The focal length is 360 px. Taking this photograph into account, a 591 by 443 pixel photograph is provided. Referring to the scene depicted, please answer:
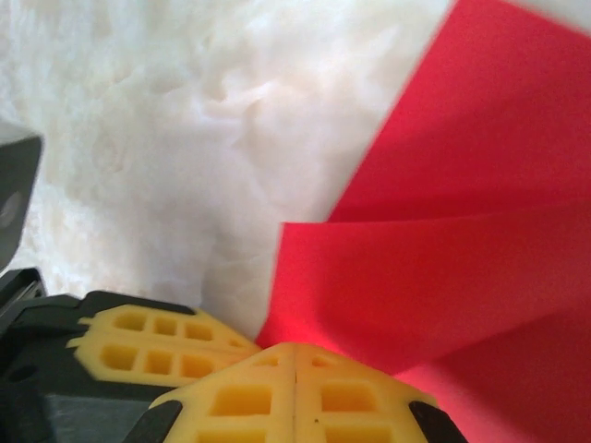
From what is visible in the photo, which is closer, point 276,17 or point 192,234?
point 276,17

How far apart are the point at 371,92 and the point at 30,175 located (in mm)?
90

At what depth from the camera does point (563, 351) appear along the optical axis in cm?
7.5

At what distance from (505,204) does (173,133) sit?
128 mm

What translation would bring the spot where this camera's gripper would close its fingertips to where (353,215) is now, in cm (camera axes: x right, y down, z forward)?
(1.6, -3.8, 1.1)

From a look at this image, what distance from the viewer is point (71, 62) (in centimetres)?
20.6

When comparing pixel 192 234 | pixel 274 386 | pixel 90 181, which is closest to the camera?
pixel 274 386

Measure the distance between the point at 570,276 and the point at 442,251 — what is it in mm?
26

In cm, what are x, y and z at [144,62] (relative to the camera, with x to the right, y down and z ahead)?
(-6.7, -7.3, 16.0)

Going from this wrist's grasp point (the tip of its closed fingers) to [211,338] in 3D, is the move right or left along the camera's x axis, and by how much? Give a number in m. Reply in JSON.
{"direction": "left", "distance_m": 0.031}

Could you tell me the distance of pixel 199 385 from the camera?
2.74 inches

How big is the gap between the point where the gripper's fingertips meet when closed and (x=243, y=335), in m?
0.053

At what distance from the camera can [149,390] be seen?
99 millimetres

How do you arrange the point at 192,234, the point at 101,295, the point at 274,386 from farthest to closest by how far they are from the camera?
the point at 192,234
the point at 101,295
the point at 274,386

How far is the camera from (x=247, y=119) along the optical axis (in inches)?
4.93

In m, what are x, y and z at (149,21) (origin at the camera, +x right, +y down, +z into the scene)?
(-0.063, -0.087, 0.154)

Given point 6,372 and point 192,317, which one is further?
point 192,317

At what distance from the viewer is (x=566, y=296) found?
0.241 ft

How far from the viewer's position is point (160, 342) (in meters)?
0.119

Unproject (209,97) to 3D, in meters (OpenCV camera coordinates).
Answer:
(-0.033, -0.048, 0.136)

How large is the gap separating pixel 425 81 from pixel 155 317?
0.373 feet

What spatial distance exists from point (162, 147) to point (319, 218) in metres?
0.088

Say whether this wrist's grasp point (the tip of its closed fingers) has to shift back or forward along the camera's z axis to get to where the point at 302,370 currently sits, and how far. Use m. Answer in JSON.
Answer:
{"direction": "back", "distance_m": 0.019}

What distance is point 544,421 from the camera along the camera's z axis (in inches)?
3.13

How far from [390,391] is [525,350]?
0.036 m

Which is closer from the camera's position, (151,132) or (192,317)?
(192,317)

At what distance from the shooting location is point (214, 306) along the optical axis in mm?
151
